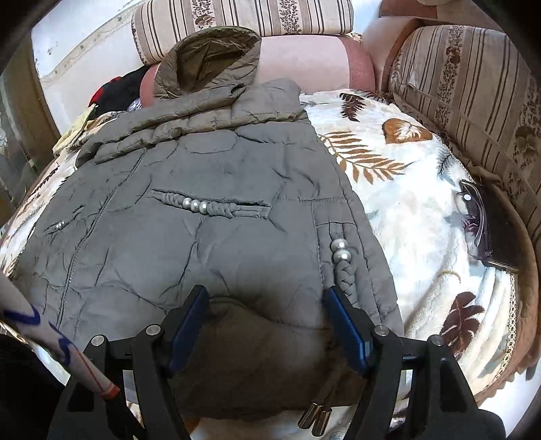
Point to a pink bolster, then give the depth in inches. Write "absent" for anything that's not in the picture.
(304, 64), 18.7 inches
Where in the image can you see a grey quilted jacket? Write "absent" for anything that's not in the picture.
(209, 236)
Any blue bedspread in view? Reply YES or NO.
NO
